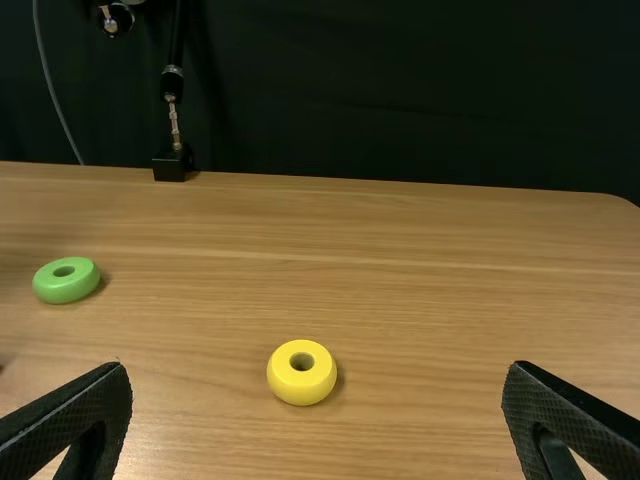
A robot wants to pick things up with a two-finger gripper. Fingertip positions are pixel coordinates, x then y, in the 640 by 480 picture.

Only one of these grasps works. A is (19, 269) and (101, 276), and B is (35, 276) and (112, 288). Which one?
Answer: B

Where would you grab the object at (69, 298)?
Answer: [[22, 300], [112, 272]]

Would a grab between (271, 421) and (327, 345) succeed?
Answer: Yes

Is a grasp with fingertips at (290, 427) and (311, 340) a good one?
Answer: Yes

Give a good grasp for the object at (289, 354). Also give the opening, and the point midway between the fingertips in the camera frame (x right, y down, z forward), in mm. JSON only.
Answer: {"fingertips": [[252, 378], [351, 381]], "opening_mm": 70, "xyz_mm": [-8, 99, 277]}

